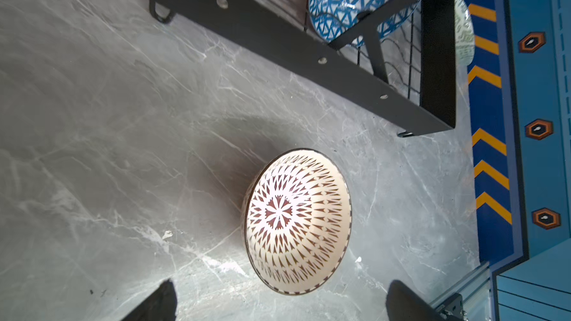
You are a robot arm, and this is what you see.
would 20 cm of forward travel leave the gripper short of the white bowl at (298, 221) -> no
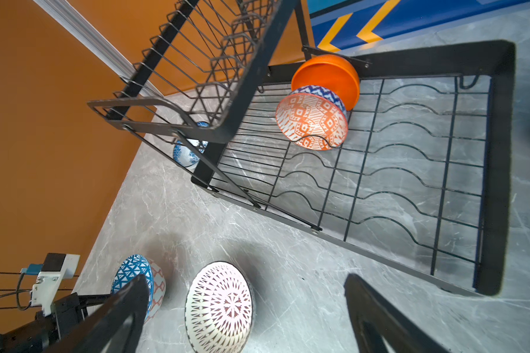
would 20 cm of forward travel leave the gripper short of the orange-and-white patterned round bowl at (310, 121) -> yes
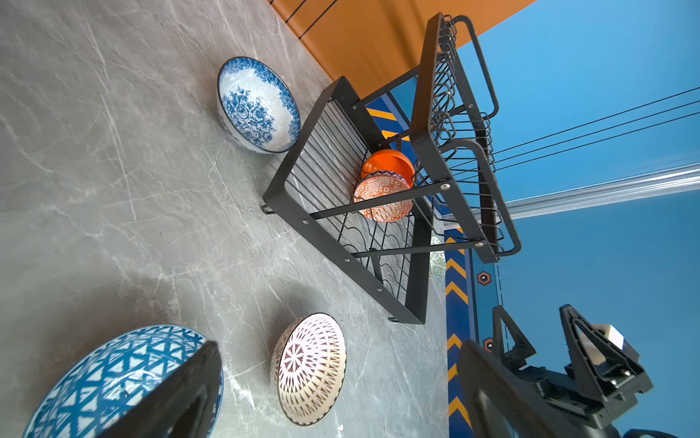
would 9 cm of forward travel leave the gripper short of the blue triangle bowl at (113, 371) -> no
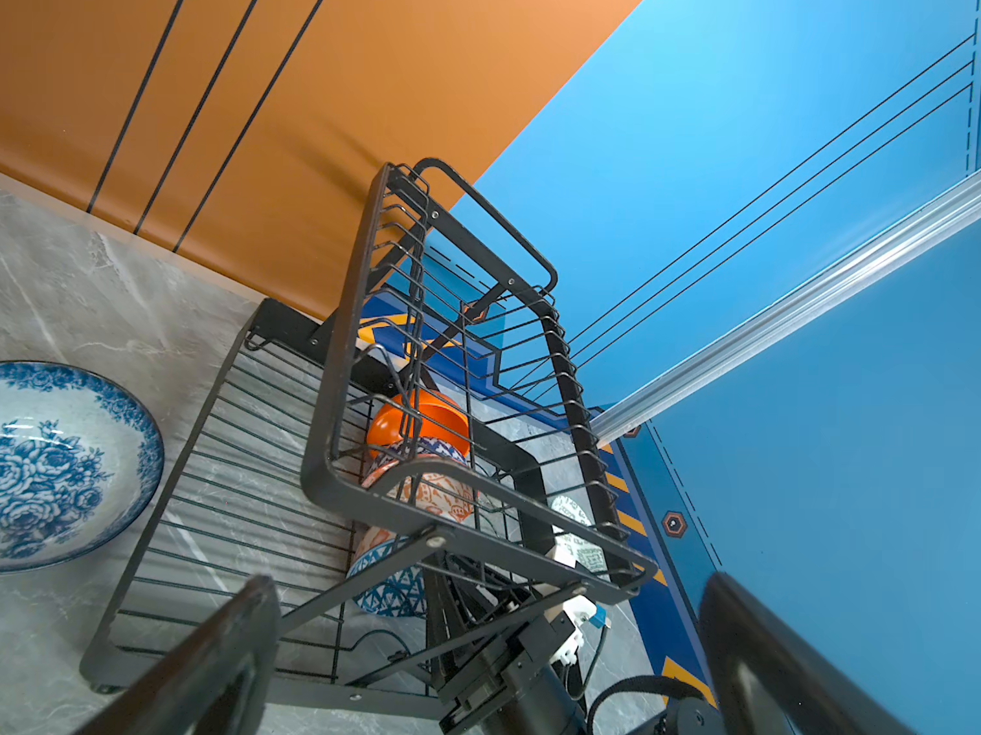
would 6 cm of forward travel leave the gripper short of the floral bowl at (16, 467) -> yes
